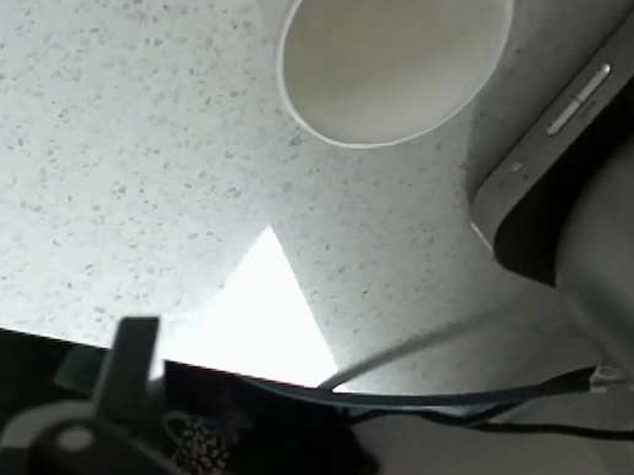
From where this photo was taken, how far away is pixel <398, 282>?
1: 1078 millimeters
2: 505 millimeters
2
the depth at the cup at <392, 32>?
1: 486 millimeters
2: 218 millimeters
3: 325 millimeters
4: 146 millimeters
3
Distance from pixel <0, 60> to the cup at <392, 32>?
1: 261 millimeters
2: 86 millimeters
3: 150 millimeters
3
